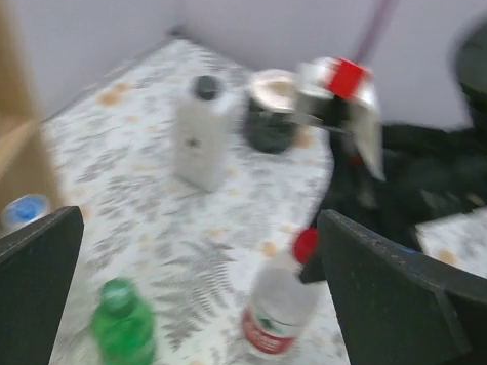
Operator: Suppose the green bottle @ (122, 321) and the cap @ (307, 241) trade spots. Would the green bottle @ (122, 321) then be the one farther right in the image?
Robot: yes
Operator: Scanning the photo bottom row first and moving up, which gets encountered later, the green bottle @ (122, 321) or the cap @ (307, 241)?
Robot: the cap
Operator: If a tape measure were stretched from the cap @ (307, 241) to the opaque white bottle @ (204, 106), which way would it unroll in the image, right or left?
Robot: left
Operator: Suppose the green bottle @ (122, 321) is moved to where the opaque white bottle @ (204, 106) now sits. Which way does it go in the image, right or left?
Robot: right
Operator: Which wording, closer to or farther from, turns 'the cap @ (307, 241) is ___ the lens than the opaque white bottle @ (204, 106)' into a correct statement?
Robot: closer to
